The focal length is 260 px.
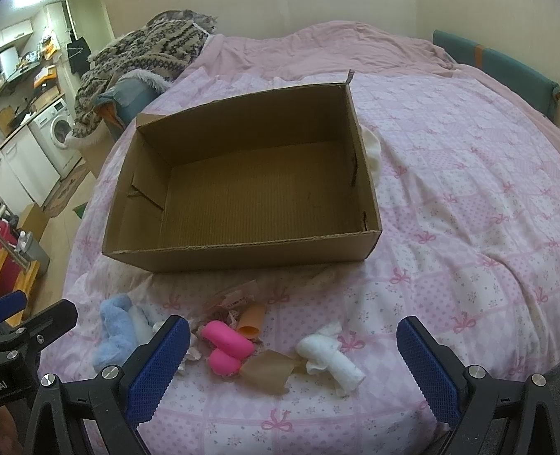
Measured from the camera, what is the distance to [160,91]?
679mm

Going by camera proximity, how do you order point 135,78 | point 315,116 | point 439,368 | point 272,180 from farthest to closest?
1. point 135,78
2. point 272,180
3. point 315,116
4. point 439,368

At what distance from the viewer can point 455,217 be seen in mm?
294

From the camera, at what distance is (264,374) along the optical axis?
7.41 inches

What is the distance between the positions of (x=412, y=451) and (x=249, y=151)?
0.414m

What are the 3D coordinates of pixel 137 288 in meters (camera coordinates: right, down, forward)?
(-0.192, 0.078, 0.296)

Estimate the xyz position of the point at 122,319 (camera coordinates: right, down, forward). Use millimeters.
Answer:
(-170, 93, 220)

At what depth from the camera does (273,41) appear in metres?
1.292

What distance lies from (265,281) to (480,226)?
0.990 feet

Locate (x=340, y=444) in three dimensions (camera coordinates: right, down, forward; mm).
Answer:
(45, 169, 140)

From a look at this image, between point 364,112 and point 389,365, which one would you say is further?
point 364,112

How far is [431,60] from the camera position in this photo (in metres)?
0.908

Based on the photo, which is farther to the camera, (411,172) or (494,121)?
(494,121)

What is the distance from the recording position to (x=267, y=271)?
0.946 ft

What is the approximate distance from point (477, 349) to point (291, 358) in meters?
0.181

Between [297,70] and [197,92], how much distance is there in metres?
0.462

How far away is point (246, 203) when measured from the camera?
335 mm

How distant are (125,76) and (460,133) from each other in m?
0.905

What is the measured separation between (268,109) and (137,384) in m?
0.306

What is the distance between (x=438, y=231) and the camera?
0.295 meters

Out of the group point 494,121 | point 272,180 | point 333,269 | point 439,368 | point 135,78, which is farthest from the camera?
point 135,78

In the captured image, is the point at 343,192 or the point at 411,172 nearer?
the point at 343,192

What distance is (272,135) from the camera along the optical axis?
340 millimetres
